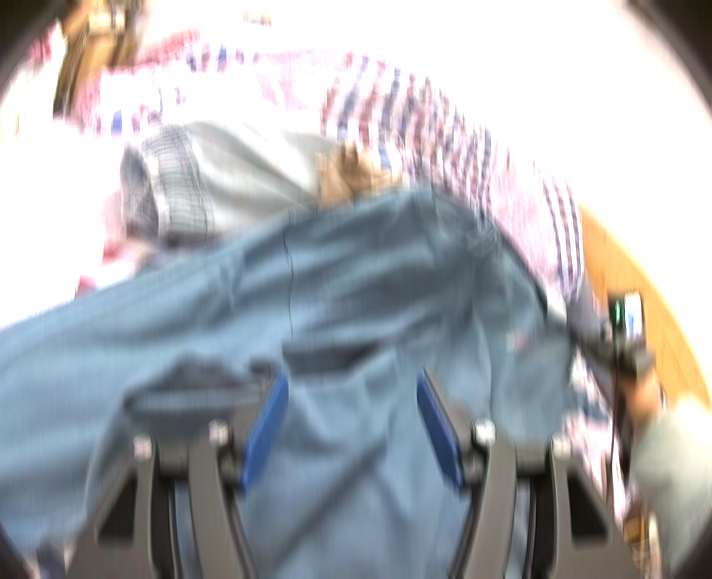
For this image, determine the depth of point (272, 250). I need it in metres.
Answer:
0.237 meters.
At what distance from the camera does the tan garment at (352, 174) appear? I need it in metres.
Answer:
0.316 meters.
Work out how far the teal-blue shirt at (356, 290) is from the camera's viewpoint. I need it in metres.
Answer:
0.255 meters.
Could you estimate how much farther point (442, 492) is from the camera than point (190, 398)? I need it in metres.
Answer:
0.045 meters.
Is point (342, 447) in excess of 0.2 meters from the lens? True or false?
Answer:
False.
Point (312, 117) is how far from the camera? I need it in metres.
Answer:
0.485 meters.
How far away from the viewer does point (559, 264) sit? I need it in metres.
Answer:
0.623 meters.
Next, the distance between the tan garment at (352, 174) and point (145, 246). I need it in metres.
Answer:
0.252 meters.
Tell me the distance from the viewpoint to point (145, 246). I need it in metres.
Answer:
0.199 meters.
